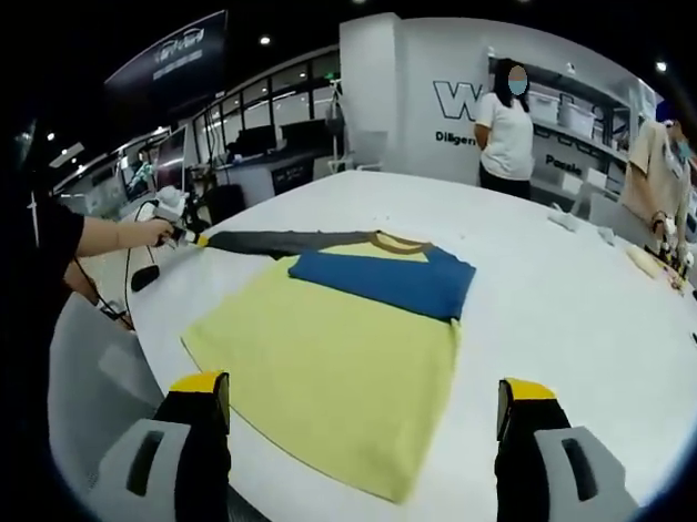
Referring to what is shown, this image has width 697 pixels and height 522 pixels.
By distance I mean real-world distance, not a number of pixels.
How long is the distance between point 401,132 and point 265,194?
162.3cm

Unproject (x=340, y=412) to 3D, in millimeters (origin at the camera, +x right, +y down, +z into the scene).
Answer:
(-10, 152, 200)

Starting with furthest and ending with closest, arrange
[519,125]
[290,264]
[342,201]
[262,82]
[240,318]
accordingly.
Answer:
1. [262,82]
2. [519,125]
3. [342,201]
4. [290,264]
5. [240,318]

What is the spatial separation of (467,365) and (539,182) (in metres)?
2.106

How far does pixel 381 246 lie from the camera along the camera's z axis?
470 millimetres

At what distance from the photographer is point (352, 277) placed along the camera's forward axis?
1.273 feet

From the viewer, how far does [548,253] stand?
0.429 meters

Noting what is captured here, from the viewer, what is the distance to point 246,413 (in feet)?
0.645

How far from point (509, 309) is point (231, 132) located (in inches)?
228.43

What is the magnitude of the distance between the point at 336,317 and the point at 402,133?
2605 millimetres

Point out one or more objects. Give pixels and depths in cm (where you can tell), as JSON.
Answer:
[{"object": "long dark grey sleeve", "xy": [285, 243], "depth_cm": 51.9}, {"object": "white table", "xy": [568, 305]}, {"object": "blue chest panel", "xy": [385, 280], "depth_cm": 37.5}]

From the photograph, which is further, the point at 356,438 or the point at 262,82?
the point at 262,82

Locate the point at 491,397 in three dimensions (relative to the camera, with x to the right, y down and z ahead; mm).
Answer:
(155, 148, 189)

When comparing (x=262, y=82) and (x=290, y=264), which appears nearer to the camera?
(x=290, y=264)

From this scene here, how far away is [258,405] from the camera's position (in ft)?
0.679

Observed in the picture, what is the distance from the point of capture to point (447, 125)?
211.3cm

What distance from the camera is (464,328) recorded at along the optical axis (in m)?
0.280

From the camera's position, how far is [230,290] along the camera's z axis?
38.6 centimetres
